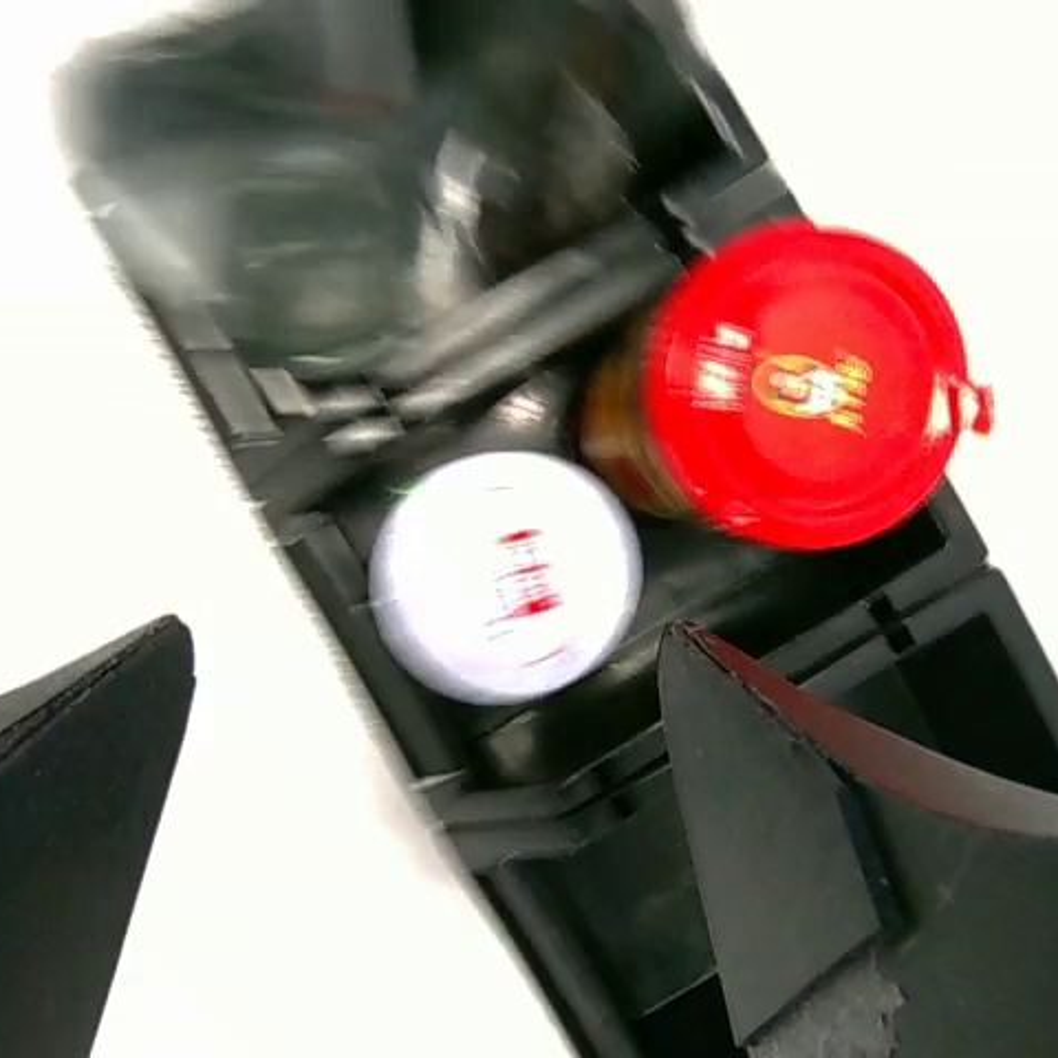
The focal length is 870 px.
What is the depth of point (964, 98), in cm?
31.5
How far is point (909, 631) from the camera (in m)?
0.24
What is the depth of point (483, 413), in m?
0.26
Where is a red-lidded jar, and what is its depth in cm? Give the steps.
Position in the image: (792, 402)
Edges: (672, 291), (912, 512)
Apparent span = √((912 − 672)² + (512 − 291)²) = 326 px
Physical span ≈ 6.8 cm
Distance = focal length × physical span ÷ apparent span = 870 × 6.8 ÷ 326 = 18.1 cm
